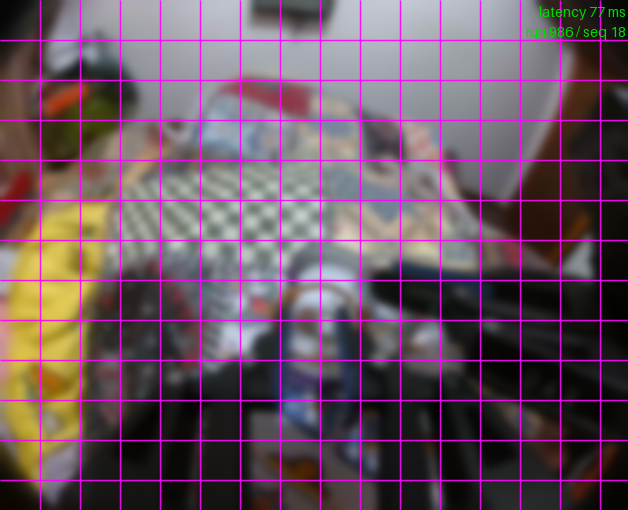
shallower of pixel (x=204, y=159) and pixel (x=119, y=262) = pixel (x=119, y=262)
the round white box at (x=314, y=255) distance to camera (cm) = 18
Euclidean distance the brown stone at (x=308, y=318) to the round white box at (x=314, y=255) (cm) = 5
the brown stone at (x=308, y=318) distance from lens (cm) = 15
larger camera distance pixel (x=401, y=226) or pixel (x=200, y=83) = pixel (x=200, y=83)
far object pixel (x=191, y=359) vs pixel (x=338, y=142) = pixel (x=338, y=142)
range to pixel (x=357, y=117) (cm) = 59
